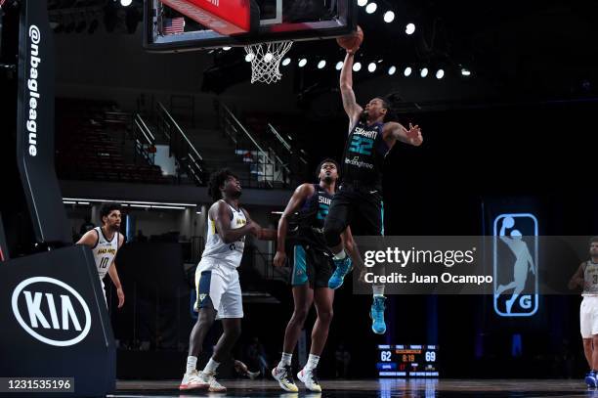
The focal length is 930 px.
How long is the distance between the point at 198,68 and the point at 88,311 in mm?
21817

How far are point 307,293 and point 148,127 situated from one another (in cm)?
1752

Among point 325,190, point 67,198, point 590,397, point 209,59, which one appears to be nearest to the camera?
point 590,397

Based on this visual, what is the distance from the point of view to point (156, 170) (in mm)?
23984

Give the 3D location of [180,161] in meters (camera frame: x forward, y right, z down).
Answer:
(24.69, -3.15, -0.99)

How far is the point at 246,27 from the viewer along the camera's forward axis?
7.87 meters

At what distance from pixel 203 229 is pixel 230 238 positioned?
56.9 feet

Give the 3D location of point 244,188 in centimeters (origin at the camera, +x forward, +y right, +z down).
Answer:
(2408, -140, -28)

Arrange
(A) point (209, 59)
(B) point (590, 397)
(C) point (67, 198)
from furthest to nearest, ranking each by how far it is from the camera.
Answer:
1. (A) point (209, 59)
2. (C) point (67, 198)
3. (B) point (590, 397)

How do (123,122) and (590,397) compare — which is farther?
(123,122)

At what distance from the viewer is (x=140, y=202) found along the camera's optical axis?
78.8 feet

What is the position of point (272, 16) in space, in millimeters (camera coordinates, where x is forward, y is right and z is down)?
(8031, -232, -1578)

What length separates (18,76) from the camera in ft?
21.5

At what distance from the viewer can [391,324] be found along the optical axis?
21516 mm

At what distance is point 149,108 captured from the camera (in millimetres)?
26891

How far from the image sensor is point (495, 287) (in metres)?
19.8

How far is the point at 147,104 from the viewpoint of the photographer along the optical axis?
27.0 m

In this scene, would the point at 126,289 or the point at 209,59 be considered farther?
the point at 209,59

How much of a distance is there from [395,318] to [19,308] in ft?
52.8

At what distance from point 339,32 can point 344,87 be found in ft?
3.16

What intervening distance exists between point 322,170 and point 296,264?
0.97m

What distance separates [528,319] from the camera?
19719 mm

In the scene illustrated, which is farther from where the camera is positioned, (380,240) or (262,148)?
(262,148)
